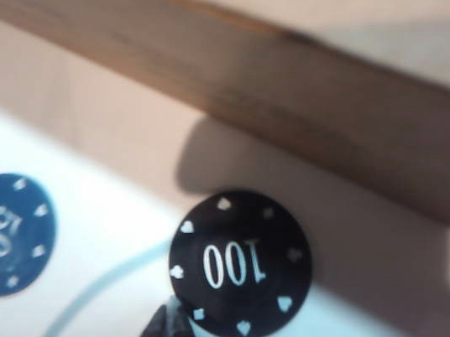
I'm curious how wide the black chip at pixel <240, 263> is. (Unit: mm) The physical width of the black chip at pixel <240, 263> comes out to 38 mm.
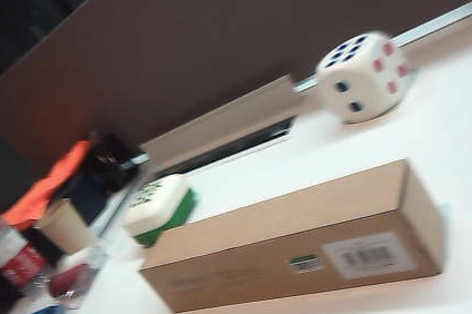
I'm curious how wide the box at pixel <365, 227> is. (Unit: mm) The physical width of the box at pixel <365, 227> comes out to 91 mm.
